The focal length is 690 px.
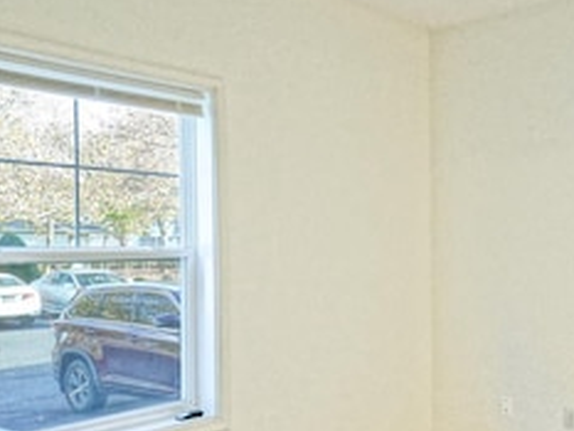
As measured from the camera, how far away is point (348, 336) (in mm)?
3928

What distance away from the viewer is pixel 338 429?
12.6ft

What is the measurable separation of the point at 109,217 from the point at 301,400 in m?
1.36

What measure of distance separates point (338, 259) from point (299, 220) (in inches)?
14.3

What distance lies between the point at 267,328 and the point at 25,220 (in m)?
1.22

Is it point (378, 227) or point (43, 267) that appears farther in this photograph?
point (378, 227)

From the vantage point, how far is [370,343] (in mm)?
4046

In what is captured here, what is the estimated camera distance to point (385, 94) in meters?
4.20

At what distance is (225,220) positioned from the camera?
3394 millimetres

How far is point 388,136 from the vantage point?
4195mm

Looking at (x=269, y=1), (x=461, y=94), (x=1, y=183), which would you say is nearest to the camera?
(x=1, y=183)

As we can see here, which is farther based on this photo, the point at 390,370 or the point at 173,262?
the point at 390,370

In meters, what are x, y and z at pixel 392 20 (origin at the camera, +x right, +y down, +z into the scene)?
(0.68, -1.18, 4.25)

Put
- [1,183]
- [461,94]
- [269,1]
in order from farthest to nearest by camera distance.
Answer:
[461,94] → [269,1] → [1,183]

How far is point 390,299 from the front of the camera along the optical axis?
4.17 meters

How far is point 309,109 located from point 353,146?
0.38 m

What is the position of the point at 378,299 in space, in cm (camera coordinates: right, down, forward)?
(57, 50, 410)

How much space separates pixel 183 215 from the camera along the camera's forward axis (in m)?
3.43

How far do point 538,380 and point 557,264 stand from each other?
69 centimetres

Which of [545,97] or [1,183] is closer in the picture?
[1,183]

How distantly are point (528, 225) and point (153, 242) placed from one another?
81.7 inches

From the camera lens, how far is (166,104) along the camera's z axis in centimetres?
327

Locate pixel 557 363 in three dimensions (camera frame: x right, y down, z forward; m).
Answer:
(1.55, 0.85, 3.71)
